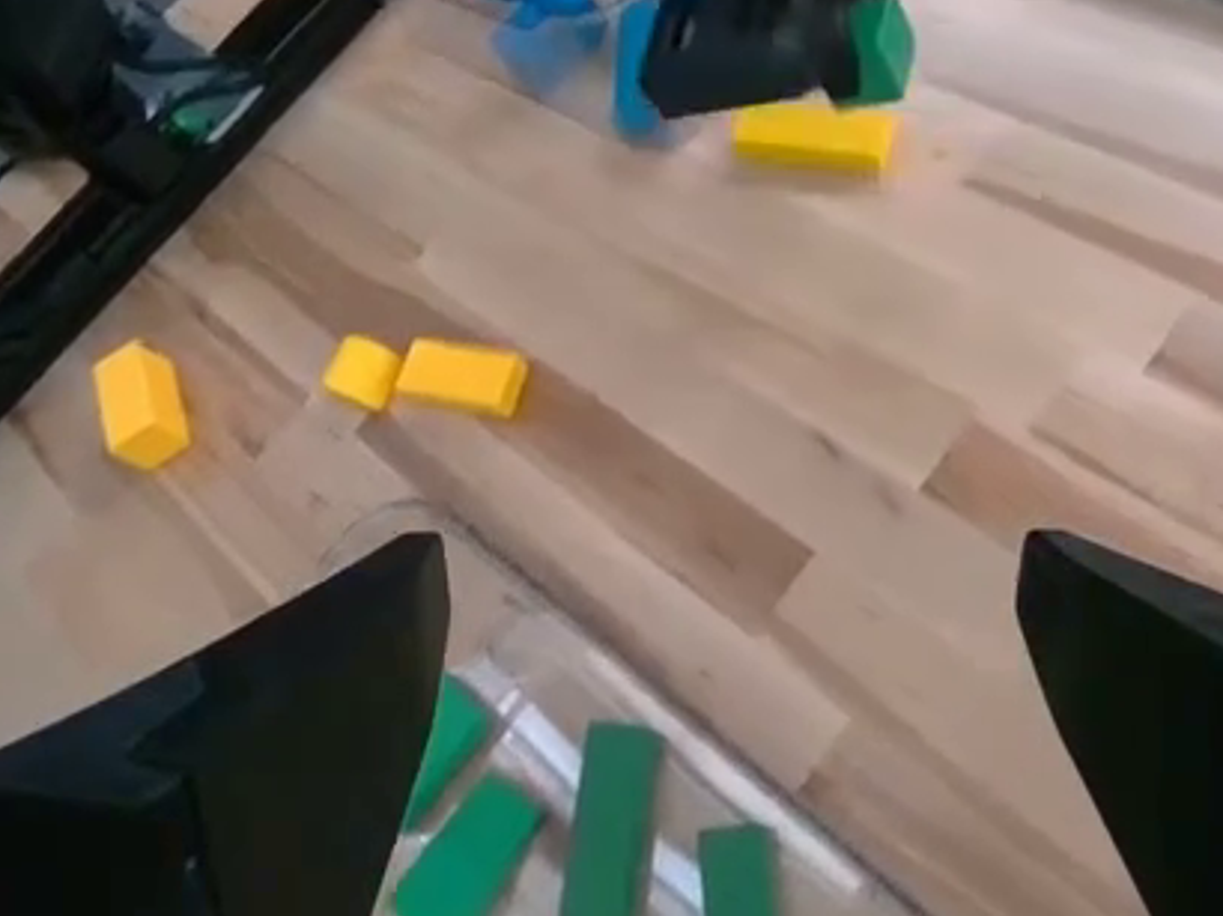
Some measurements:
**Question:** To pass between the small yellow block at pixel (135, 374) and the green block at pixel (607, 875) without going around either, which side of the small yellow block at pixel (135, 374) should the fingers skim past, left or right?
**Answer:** right

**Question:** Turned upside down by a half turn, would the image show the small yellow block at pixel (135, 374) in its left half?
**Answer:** no

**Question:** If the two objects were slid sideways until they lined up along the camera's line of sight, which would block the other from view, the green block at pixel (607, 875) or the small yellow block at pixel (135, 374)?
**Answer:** the green block

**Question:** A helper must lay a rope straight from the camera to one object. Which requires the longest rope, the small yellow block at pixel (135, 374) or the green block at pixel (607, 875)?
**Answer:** the small yellow block

